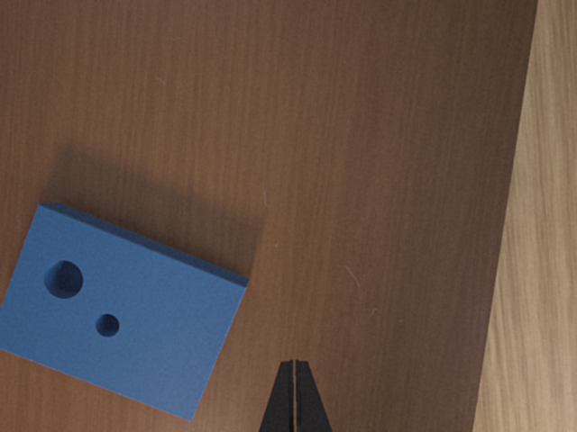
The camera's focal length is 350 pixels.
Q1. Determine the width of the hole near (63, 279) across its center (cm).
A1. 1.8 centimetres

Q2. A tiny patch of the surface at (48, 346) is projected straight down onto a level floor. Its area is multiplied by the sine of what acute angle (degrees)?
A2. 90°

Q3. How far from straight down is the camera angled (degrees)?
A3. 4°

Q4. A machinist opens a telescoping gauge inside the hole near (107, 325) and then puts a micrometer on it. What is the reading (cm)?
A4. 1.1 centimetres

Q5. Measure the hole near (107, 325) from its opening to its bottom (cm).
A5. 1.0 centimetres

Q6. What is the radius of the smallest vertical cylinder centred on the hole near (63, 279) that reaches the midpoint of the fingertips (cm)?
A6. 10.6 centimetres

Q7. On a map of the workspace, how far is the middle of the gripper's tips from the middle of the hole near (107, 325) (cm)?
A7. 8.6 centimetres

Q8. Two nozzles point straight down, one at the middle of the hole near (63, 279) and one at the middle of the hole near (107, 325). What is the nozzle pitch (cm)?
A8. 2.9 centimetres

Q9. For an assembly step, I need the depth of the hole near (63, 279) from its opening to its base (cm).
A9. 1.2 centimetres

